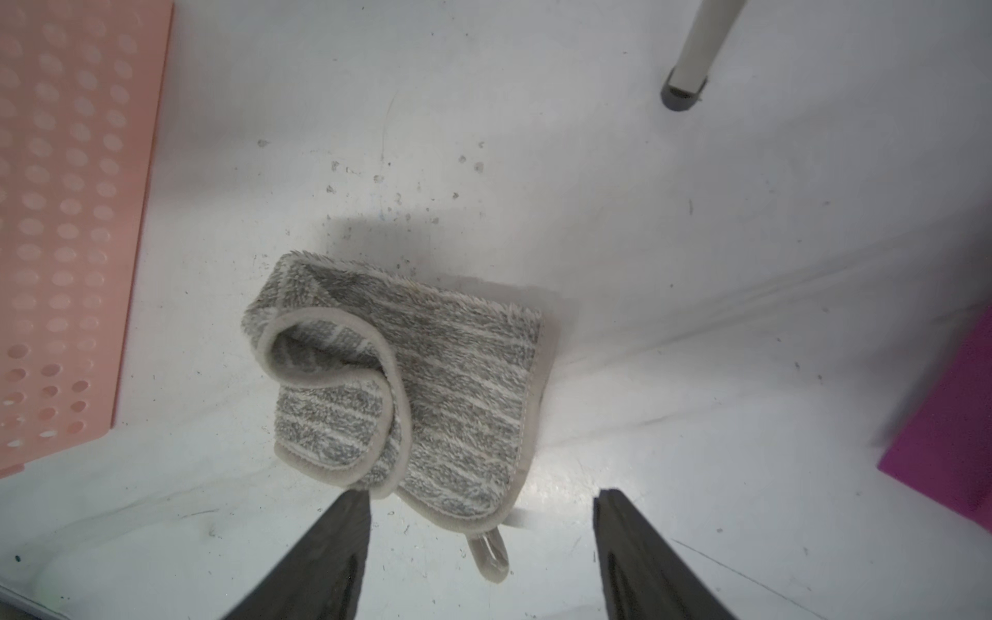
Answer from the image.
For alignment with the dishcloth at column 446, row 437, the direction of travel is left.
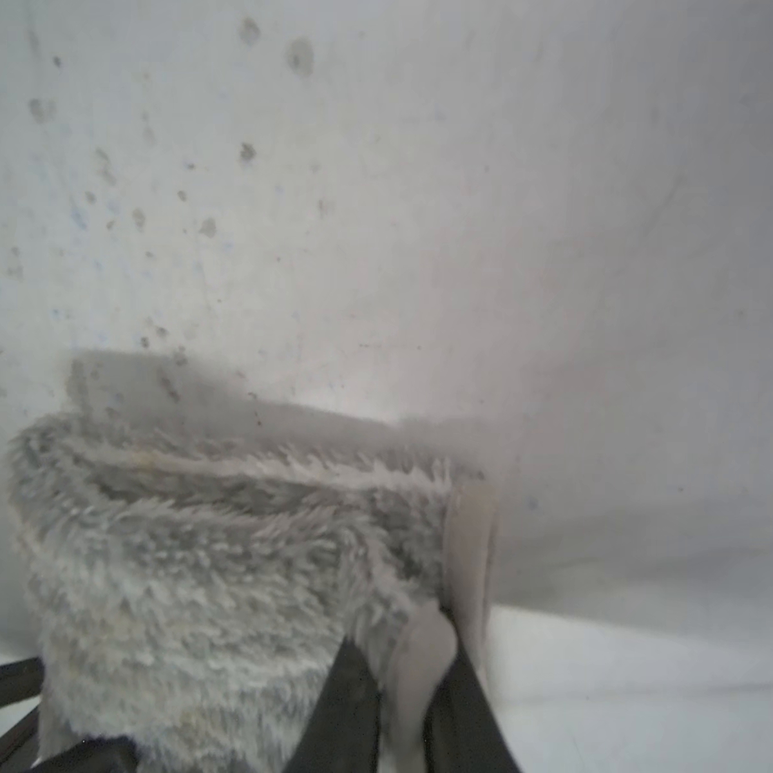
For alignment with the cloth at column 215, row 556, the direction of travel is left.
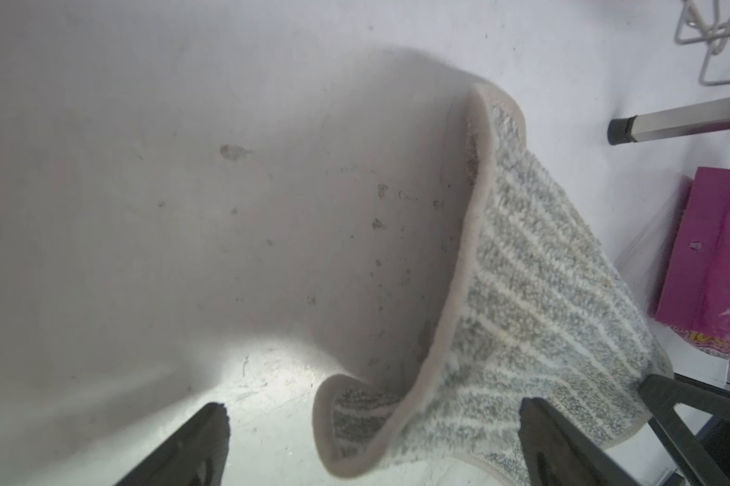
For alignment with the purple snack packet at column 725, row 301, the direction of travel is right.
